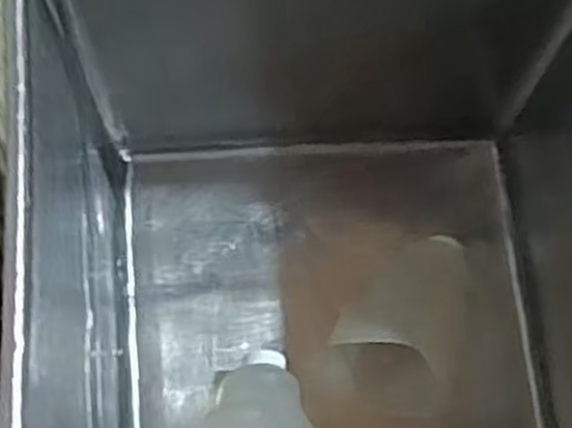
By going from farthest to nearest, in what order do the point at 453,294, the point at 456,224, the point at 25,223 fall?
the point at 456,224, the point at 453,294, the point at 25,223

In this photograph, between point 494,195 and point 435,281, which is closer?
point 435,281

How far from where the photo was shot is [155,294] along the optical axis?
1.215m

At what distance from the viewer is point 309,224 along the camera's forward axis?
1.241m

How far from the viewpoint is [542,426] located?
1.145m

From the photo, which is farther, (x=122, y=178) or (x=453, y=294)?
(x=122, y=178)

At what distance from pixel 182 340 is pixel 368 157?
0.378 meters

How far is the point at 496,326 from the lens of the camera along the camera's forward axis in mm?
1187

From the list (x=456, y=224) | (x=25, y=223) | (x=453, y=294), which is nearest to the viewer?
(x=25, y=223)

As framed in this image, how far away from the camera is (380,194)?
1244mm

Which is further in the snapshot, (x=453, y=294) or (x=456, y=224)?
(x=456, y=224)

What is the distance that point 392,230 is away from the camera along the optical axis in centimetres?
123.9

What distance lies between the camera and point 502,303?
47.53 inches

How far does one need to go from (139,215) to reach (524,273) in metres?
0.582

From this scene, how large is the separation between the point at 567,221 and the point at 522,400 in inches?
10.48

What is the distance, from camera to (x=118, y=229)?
121.8cm

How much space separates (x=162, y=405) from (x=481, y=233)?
52.7 centimetres

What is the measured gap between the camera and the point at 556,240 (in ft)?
3.854

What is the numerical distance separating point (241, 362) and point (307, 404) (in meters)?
0.109

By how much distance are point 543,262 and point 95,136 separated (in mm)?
662

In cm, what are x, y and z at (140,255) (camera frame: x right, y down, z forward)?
(-20.9, 6.2, 123.5)

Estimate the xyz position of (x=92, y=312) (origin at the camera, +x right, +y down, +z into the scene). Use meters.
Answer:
(-0.244, 0.126, 1.084)

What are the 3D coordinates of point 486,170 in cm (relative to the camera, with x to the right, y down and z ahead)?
(30.7, -6.7, 125.8)
